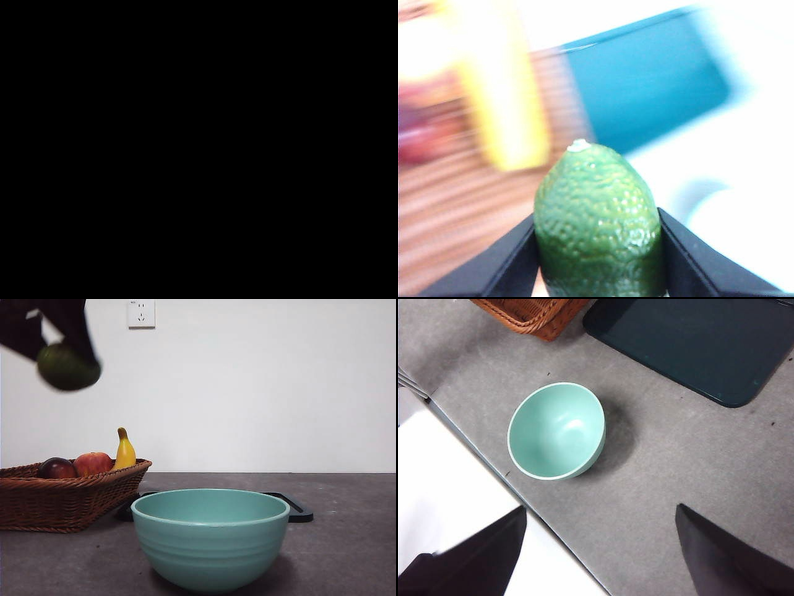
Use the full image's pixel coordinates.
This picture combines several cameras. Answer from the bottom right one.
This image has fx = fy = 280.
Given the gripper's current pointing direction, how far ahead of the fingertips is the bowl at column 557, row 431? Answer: Approximately 254 mm.
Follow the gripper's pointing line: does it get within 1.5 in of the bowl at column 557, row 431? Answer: Nope.
